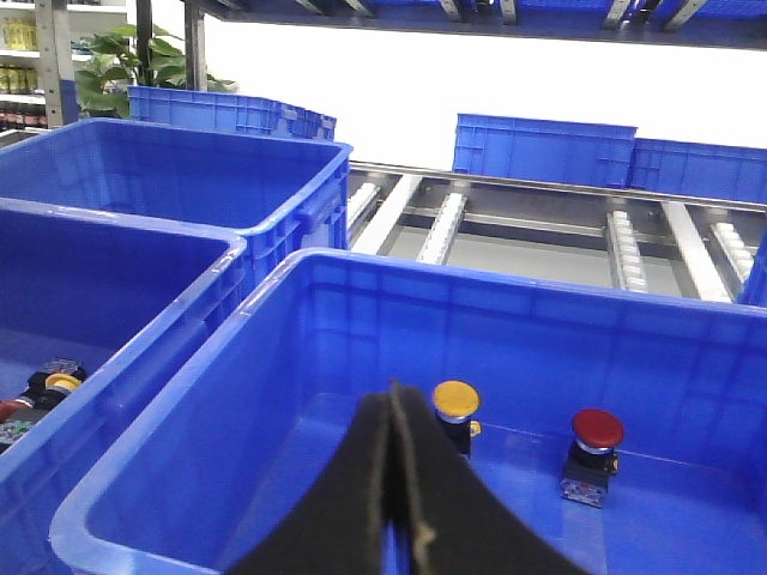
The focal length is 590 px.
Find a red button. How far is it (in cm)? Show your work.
Location: (597, 428)
Opposite edges: (573, 428), (622, 428)
Size in the image = 622 − 573 = 49 px
True size ≈ 3.6 cm
Distance = focal length × true size ÷ size in the image = 590 × 3.6 ÷ 49 = 43.3 cm
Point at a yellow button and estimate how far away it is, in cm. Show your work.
Location: (457, 400)
Opposite edges: (433, 399), (479, 399)
Size in the image = 479 − 433 = 46 px
True size ≈ 3.6 cm
Distance = focal length × true size ÷ size in the image = 590 × 3.6 ÷ 46 = 46.2 cm
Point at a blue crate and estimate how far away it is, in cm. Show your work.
Location: (566, 152)
Opposite edges: (456, 142), (629, 158)
Size in the image = √((629 − 456)² + (158 − 142)²) = 174 px
True size ≈ 33.1 cm
Distance = focal length × true size ÷ size in the image = 590 × 33.1 ÷ 174 = 112.2 cm
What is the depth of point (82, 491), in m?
0.277
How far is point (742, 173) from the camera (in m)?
1.213
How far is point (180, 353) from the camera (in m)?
0.433
